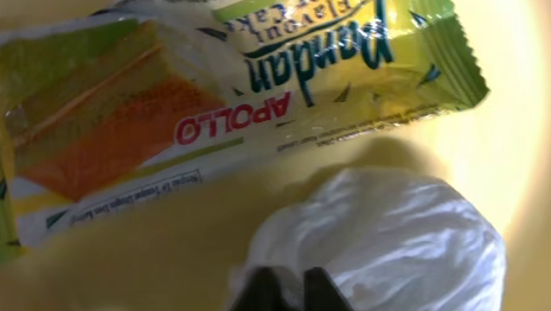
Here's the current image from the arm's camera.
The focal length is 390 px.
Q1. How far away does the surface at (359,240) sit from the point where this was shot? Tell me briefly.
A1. Estimated at 9.4 cm.

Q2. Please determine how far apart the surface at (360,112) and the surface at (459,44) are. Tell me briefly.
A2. ~3.0 cm

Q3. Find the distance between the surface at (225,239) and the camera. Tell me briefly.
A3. That's 10.9 cm.

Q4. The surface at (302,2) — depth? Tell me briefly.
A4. 9.8 cm.

